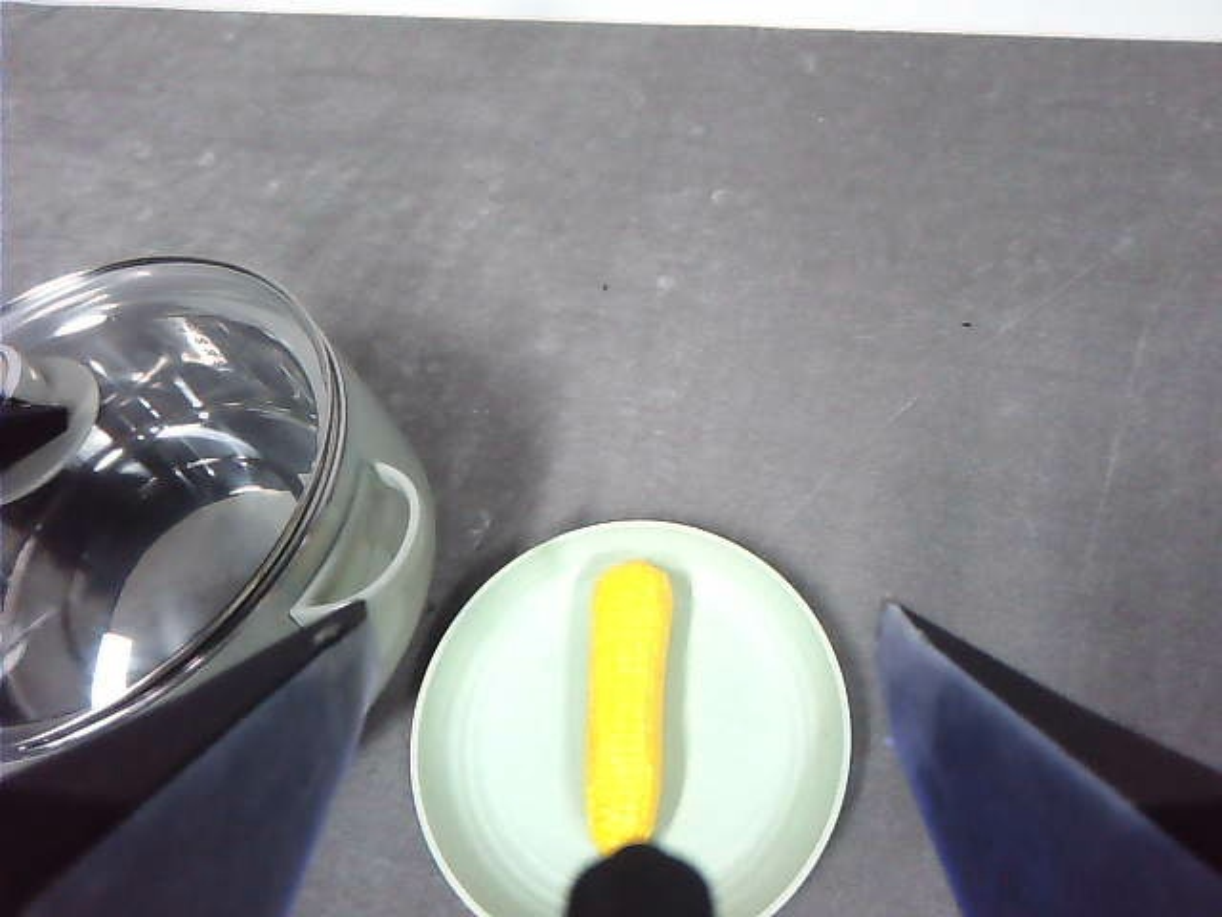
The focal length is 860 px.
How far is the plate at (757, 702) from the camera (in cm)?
39.5
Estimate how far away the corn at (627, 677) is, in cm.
37.6
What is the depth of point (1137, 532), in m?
0.431
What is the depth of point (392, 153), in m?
0.671
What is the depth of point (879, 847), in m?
0.374
